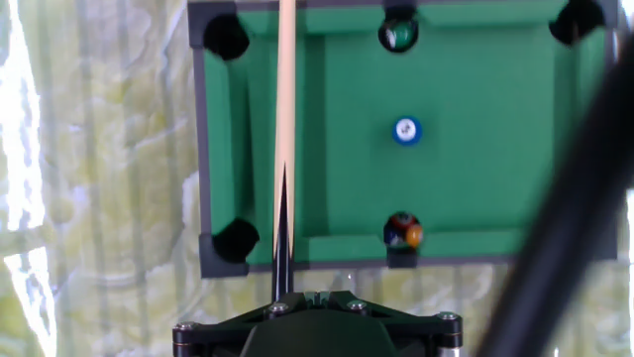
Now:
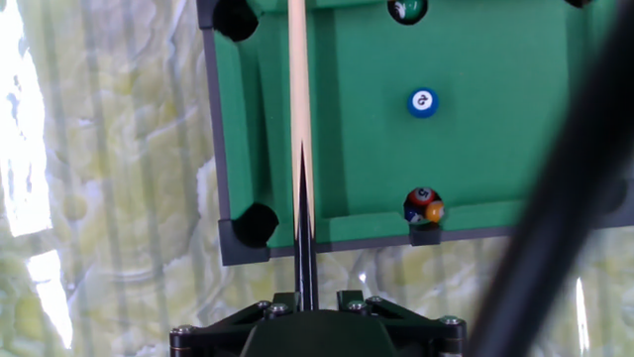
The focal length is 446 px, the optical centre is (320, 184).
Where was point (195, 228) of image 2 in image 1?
[179, 237]
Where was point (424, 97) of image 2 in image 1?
[407, 125]
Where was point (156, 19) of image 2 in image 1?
[150, 31]
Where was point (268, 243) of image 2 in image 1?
[247, 259]
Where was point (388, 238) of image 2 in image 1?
[365, 261]
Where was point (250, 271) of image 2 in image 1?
[230, 282]
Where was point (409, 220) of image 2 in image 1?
[388, 243]
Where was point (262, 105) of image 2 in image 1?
[249, 123]
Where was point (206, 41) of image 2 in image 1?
[196, 59]
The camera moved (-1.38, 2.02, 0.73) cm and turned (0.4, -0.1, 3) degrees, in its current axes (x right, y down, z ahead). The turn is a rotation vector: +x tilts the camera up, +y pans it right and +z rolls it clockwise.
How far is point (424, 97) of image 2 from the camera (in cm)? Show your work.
In image 1: (407, 125)
Lens distortion: small
Without the rotation = (407, 125) rotated by (-0.4, 0.1, -3) degrees = (405, 124)
Shift in y = 124 - 97 = 27 px
Pixels from centre = 124 - 184 = -60 px
Depth = (focal length × move down - pixels from centre × move ahead) / shift = (446 × 2.02 - (-60) × 0.73) / 27 = (900.92 - (-43.8)) / 27 = 944.72 / 27 = 35.0 cm
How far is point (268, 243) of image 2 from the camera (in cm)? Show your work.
In image 1: (247, 259)
Lens distortion: small
Without the rotation = (247, 259) rotated by (-0.4, 0.1, -3) degrees = (252, 266)
Shift in y = 266 - 243 = 23 px
Pixels from centre = 266 - 184 = 82 px
Depth = (focal length × move down - pixels from centre × move ahead) / shift = (446 × 2.02 - 82 × 0.73) / 23 = (900.92 - 59.86) / 23 = 841.06 / 23 = 36.6 cm
